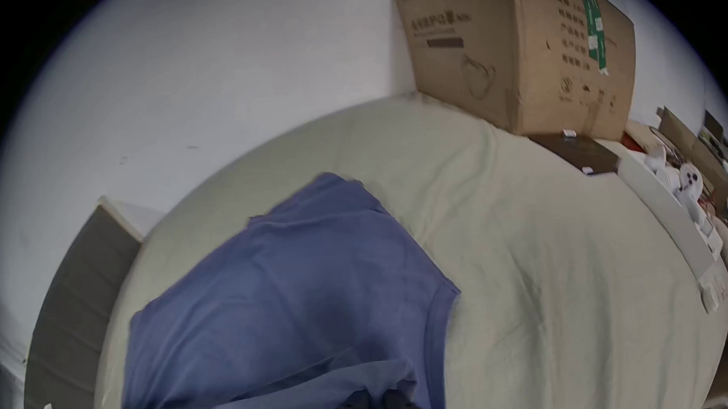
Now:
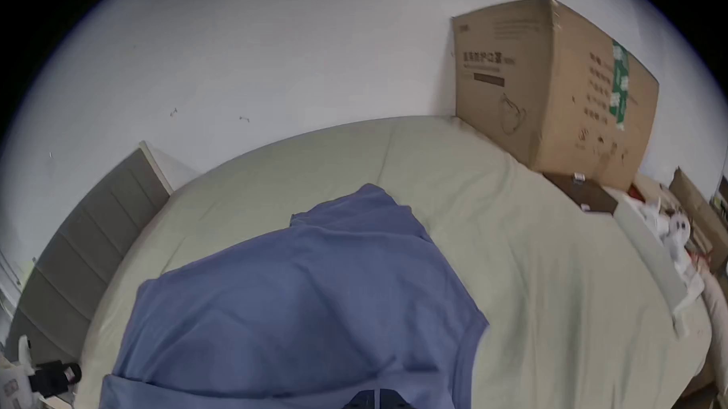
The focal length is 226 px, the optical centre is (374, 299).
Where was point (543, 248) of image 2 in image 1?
[551, 241]
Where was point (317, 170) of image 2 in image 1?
[265, 189]
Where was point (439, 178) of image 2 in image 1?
[402, 167]
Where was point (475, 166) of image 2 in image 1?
[446, 142]
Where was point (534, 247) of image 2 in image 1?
[540, 242]
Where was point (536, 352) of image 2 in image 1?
[553, 407]
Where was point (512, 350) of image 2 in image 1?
out of view
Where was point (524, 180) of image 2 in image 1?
[509, 148]
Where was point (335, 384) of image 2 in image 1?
out of view
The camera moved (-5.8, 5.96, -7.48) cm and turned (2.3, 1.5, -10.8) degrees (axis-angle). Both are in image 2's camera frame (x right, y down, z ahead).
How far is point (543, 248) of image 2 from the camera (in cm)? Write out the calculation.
Match in image 1: (551, 241)
Lens distortion: too large to triangulate
Estimated depth ≈ 28.5 cm
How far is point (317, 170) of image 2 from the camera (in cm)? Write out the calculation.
Match in image 1: (265, 189)
Lens distortion: too large to triangulate
Estimated depth ≈ 49.9 cm
